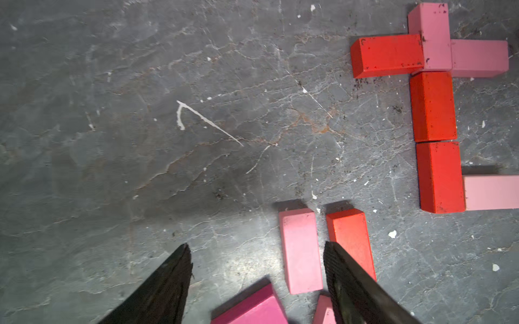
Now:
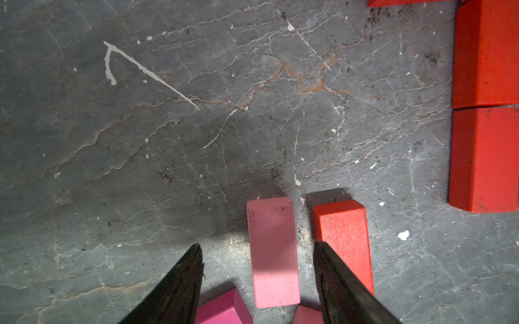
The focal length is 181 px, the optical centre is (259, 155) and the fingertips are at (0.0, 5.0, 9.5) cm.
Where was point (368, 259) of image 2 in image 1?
[370, 254]
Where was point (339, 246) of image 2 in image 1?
[348, 244]
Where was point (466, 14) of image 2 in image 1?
[415, 82]
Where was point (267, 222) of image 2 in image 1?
[294, 227]
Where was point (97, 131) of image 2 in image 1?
[168, 163]
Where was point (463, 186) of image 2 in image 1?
[429, 195]
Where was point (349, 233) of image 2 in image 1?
[354, 234]
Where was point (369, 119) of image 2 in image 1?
[361, 150]
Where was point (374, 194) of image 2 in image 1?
[369, 203]
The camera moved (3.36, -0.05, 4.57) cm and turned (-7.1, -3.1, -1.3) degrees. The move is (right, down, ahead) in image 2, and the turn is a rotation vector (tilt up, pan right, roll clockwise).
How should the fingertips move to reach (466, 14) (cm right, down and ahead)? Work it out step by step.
In image 1: (415, 82)
Lens distortion: small
With the camera's turn undone = (415, 82) rotated by (7.1, 3.1, 1.3) degrees = (446, 54)
Shift in y = 54 - 14 = 40 px
Pixels from centre = 54 - 155 = -101 px
Depth = (focal length * move down - pixels from centre * move ahead) / shift = (181 * (-0.05) - (-101) * 4.57) / 40 = (-9.05 - (-461.57)) / 40 = 452.52 / 40 = 11.3 cm
Right of the camera ~ 13.1 cm
Down from the camera ~ -8.3 cm
Offset = (right, down, depth) - fingertips = (13.1, -8.3, 11.3) - (0.0, 5.0, 9.5) = (13.1, -13.3, 1.8) cm
Between the fingers? no
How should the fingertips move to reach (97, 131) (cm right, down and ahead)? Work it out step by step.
In image 1: (168, 163)
Lens distortion: small
With the camera's turn undone = (168, 163) rotated by (7.1, 3.1, 1.3) degrees = (180, 139)
Shift in x = 180 - 97 = 83 px
Pixels from centre = 180 - 259 = -79 px
Depth = (focal length * move right - pixels from centre * move ahead) / shift = (181 * 3.36 - (-79) * 4.57) / 83 = (608.16 - (-361.03)) / 83 = 969.19 / 83 = 11.7 cm
Right of the camera = (x - centre x) * depth / focal length = (97 - 259) * 11.7 / 181 = -10.5 cm
Down from the camera = (y - centre y) * depth / focal length = (131 - 155) * 11.7 / 181 = -1.6 cm
Offset = (right, down, depth) - fingertips = (-10.5, -1.6, 11.7) - (0.0, 5.0, 9.5) = (-10.5, -6.6, 2.2) cm
Between the fingers? no
